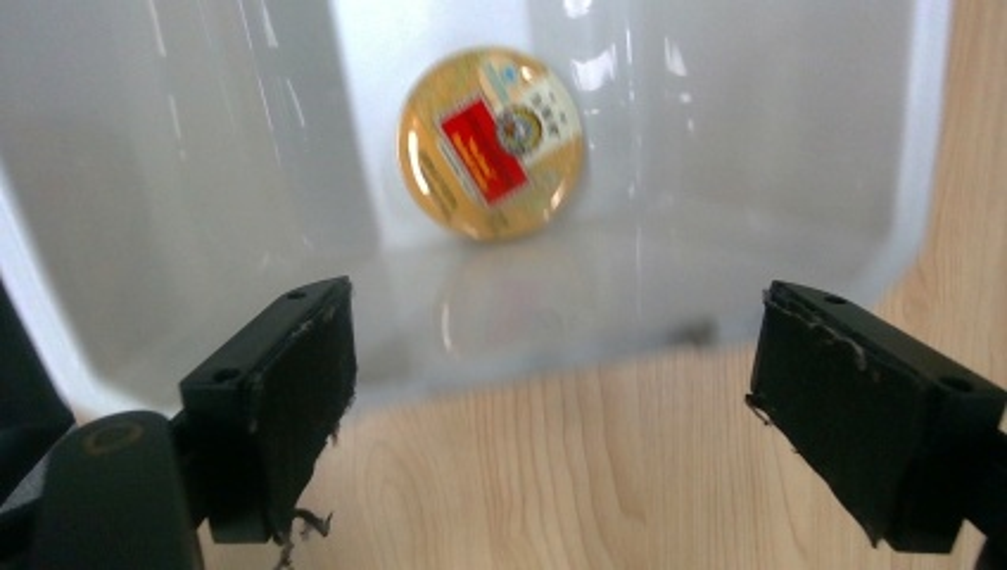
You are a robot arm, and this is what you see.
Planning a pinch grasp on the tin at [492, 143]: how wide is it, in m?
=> 0.066 meters
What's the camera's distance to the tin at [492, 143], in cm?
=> 18.7 centimeters
